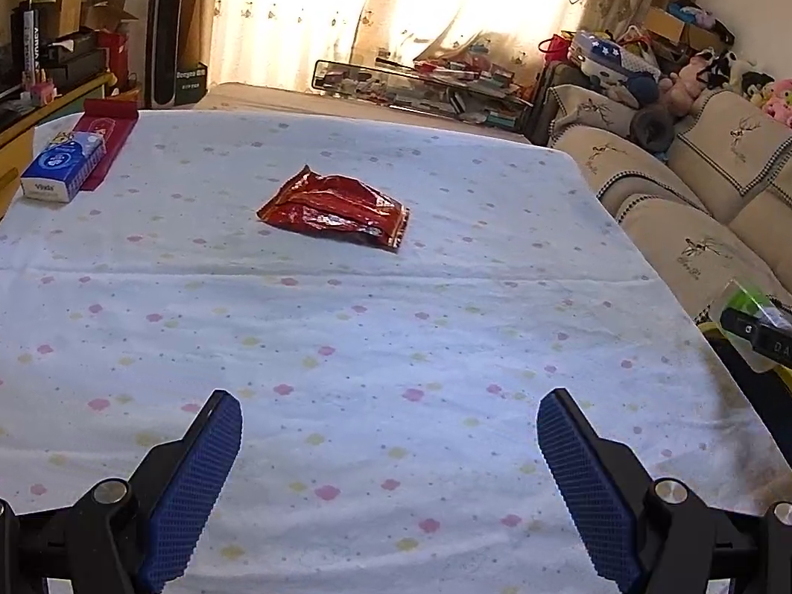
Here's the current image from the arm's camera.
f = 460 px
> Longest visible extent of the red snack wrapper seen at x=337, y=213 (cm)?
11.1 cm or so.
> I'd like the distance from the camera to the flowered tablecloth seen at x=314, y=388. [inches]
Depth: 9.2 in.
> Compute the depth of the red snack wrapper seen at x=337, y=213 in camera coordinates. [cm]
The depth is 35.3 cm.
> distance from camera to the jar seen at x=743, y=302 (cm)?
Maybe 28.6 cm.
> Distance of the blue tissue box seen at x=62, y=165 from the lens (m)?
The camera is 0.307 m from the blue tissue box seen at x=62, y=165.
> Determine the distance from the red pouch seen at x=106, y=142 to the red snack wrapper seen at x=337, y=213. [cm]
24.7 cm
